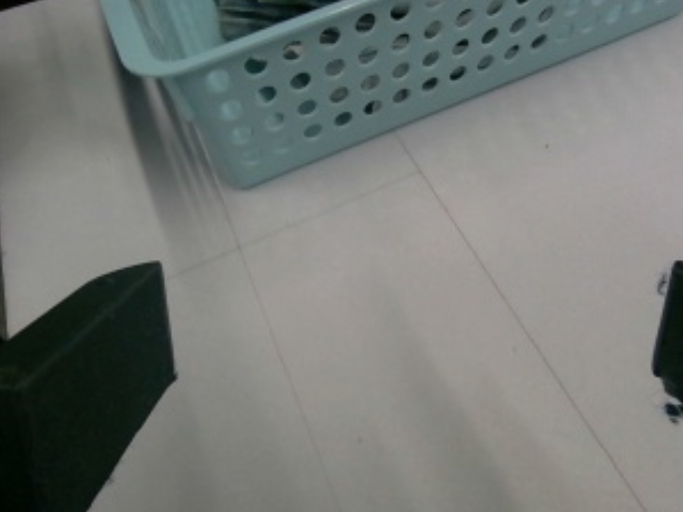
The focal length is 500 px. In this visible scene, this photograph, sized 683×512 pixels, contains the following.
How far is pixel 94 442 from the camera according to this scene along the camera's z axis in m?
0.069

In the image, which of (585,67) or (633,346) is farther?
(585,67)

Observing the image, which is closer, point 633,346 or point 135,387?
point 135,387

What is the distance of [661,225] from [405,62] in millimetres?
132

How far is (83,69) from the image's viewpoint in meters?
0.303

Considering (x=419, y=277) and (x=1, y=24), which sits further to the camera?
(x=1, y=24)

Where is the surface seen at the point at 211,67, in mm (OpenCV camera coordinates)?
(-45, -66, 175)

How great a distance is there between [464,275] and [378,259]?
38 millimetres

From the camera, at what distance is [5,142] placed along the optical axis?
281 mm

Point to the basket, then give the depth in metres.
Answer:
[396,62], 0.210 metres

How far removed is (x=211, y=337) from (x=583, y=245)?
162mm

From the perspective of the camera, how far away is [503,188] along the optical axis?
0.226 metres

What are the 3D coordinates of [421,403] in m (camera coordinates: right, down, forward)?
(0.030, 0.055, 0.185)

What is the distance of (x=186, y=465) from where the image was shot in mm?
186

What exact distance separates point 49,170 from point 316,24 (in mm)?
178

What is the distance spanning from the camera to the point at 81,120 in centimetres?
28.3

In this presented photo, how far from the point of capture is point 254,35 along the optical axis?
0.561ft

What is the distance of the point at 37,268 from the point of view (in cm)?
23.9
